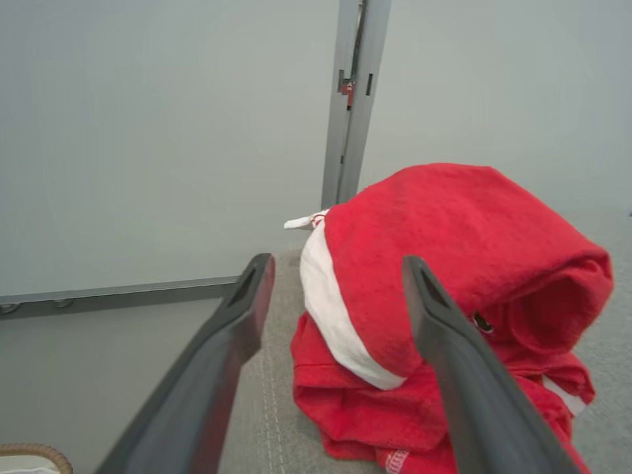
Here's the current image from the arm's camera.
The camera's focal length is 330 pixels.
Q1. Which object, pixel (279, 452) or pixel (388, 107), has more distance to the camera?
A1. pixel (388, 107)

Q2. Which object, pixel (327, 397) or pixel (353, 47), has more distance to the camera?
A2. pixel (353, 47)

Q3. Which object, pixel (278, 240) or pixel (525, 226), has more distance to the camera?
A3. pixel (278, 240)

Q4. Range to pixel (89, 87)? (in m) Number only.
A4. 0.466

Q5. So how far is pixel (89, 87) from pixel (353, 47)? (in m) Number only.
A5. 0.405

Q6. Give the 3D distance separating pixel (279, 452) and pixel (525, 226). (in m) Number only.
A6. 0.204

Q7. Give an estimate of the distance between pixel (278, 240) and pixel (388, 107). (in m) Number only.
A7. 0.344

